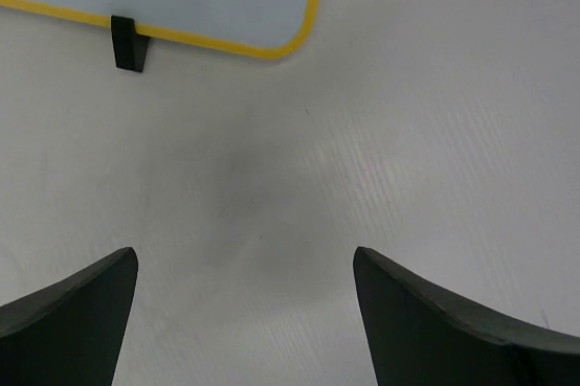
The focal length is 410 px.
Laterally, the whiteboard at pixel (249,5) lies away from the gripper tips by 0.003 metres right.
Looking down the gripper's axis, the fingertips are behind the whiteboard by 0.177 metres.
